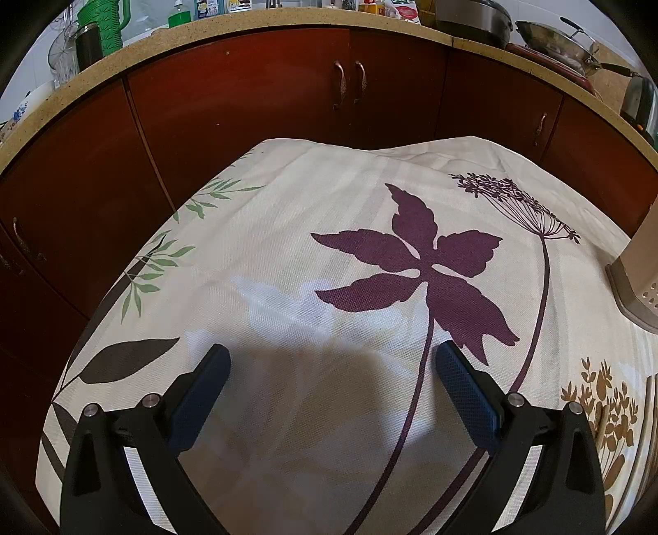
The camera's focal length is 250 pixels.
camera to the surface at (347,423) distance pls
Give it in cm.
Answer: 9.8 cm
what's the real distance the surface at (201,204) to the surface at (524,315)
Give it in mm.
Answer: 263 mm
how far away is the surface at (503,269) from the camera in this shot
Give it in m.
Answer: 0.144 m
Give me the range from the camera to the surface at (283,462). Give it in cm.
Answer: 8.8 cm
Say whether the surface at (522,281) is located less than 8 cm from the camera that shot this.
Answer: No
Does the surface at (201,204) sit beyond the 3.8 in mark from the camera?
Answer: Yes
